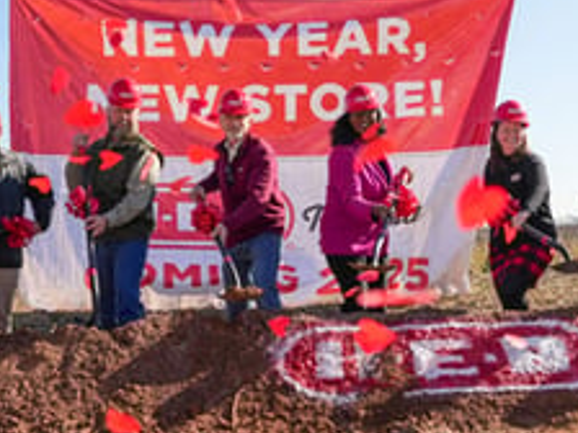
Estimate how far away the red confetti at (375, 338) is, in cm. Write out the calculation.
Opposite edges: (354, 335), (396, 335)
Actual span ≈ 20.3 cm
Span in pixels = 396 - 354 = 42 px
Focal length ≈ 1010 px
Distance = focal length * actual span / span in pixels = 1010 * 20.3 / 42 = 488.2 cm
